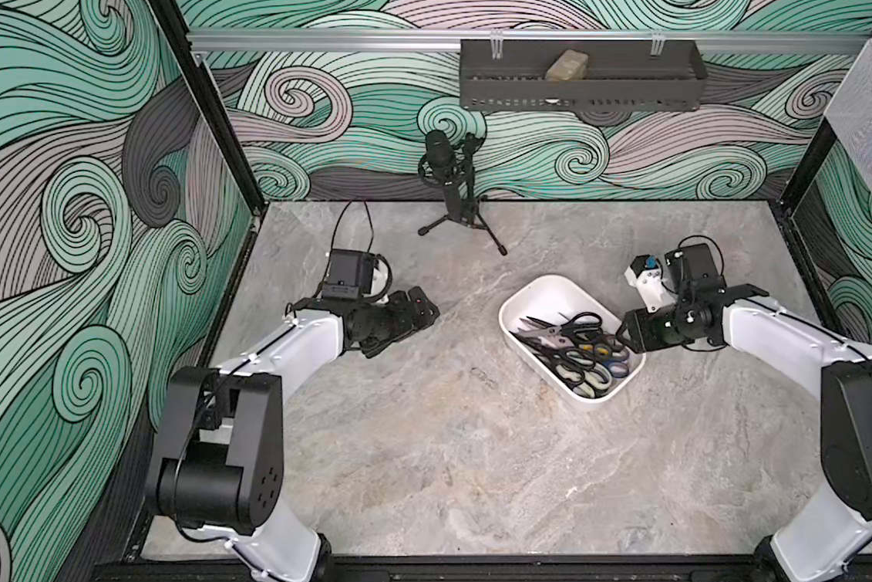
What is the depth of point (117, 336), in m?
0.829
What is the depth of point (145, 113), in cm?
89.5
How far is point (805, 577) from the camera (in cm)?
61.5
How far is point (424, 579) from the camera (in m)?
0.778
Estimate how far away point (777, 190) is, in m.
1.266
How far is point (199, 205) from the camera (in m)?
1.058
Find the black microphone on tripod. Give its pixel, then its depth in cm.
(449, 160), 98.2 cm
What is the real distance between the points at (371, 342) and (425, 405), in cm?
18.9
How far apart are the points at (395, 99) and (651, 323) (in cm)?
63.9
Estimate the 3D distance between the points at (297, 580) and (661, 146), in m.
0.984
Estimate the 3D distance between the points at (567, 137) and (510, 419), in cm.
57.5
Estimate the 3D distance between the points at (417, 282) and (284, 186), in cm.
40.5
